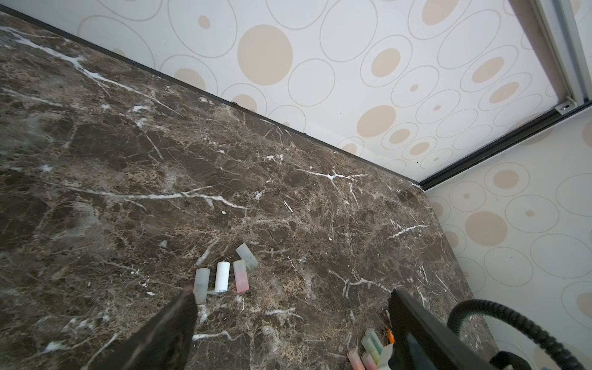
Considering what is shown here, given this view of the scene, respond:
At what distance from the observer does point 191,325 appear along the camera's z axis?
90 mm

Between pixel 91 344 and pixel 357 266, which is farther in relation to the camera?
pixel 357 266

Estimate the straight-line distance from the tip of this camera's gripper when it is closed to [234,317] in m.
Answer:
0.198

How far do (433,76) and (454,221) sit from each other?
20.60 inches

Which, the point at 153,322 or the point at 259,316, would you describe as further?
the point at 259,316

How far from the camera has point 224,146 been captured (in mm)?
362

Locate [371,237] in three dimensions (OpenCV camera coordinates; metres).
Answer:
(0.178, 0.112, 0.472)

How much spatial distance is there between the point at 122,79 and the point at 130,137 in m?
0.103

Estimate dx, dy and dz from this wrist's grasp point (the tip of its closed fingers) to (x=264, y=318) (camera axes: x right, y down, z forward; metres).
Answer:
(-0.037, 0.112, 0.173)

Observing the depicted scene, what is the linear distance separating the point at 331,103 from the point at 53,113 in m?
0.467

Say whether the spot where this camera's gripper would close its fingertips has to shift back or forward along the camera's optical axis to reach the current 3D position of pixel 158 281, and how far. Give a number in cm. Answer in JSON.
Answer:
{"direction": "forward", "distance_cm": 13.1}

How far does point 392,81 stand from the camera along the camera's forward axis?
1.541 feet

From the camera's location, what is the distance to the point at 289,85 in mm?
449

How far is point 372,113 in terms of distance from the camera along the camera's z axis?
0.539m

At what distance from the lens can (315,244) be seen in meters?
0.372

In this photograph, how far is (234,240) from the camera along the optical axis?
0.295 meters

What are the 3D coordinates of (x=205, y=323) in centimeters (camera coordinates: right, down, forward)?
(-9.9, 14.5, 23.2)

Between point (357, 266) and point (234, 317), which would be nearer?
point (234, 317)

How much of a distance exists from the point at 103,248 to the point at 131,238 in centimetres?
2.3

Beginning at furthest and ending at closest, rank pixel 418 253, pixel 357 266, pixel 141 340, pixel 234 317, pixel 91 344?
1. pixel 418 253
2. pixel 357 266
3. pixel 234 317
4. pixel 91 344
5. pixel 141 340

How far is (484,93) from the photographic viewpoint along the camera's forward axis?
1.714ft

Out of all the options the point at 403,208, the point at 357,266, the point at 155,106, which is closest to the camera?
the point at 155,106

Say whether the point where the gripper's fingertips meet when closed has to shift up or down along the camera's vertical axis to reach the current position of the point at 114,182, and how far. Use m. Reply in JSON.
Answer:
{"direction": "up", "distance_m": 0.054}

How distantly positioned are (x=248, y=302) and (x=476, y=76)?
2.132 ft

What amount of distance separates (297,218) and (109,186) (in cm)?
26.5

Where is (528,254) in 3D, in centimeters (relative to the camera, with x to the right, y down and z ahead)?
(66.9, 18.5, 58.6)

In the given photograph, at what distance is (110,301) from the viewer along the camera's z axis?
0.652 ft
